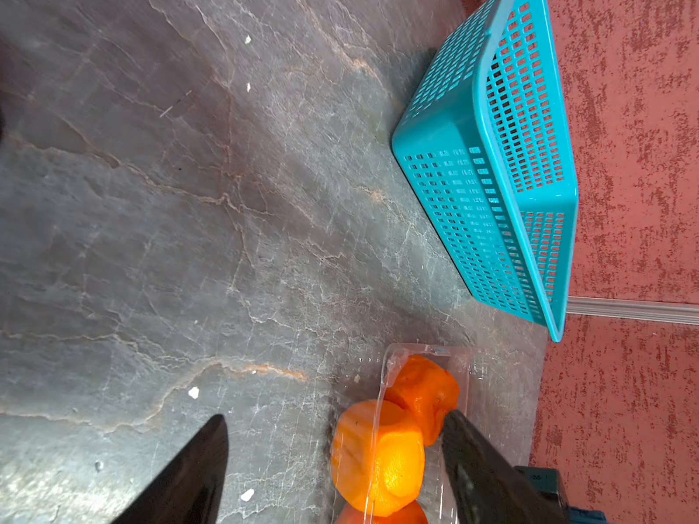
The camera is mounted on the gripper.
[request] Please say distance from gripper finger tip until the frontmost orange at pixel (375, 459). [mm]
[reply] 133
